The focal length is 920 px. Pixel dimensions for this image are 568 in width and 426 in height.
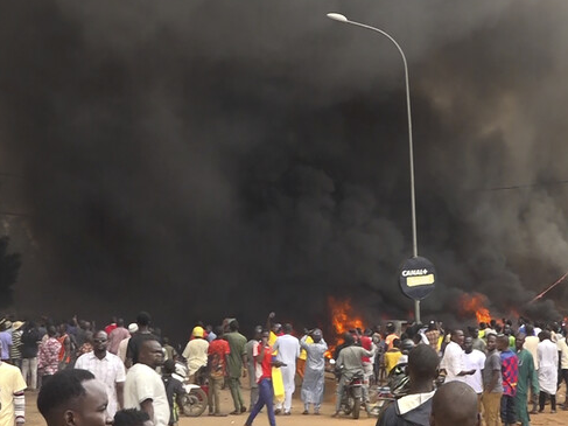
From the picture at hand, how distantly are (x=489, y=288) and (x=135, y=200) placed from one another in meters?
13.3

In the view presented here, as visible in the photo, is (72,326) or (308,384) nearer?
(308,384)

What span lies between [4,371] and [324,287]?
2690 centimetres

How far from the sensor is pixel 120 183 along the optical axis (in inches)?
1322

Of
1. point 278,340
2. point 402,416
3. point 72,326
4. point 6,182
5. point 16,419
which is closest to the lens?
point 402,416

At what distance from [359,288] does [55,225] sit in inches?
443

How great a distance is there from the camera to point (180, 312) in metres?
33.3

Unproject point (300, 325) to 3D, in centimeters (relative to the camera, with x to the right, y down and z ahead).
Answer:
(58, 396, 3240)

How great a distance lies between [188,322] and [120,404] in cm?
2656

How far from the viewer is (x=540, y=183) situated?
3536 cm

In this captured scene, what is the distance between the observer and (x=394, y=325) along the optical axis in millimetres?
19006

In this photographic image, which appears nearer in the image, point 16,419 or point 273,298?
point 16,419

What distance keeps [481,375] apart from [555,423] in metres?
3.21

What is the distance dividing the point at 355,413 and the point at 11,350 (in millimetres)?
6967

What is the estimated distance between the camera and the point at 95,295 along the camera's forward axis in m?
33.0

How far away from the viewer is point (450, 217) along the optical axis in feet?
115

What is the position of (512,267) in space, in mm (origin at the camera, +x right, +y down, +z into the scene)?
(8787, 2108, 34960)

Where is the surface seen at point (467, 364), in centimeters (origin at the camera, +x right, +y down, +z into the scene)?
(231, 191, 1147)

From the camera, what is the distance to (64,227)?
1311 inches

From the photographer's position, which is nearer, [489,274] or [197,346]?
[197,346]

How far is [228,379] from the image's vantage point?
49.5ft

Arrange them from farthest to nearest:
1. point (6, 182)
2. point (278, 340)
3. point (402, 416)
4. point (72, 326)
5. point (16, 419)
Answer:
point (6, 182)
point (72, 326)
point (278, 340)
point (16, 419)
point (402, 416)

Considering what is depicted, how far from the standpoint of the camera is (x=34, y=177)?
32818 mm
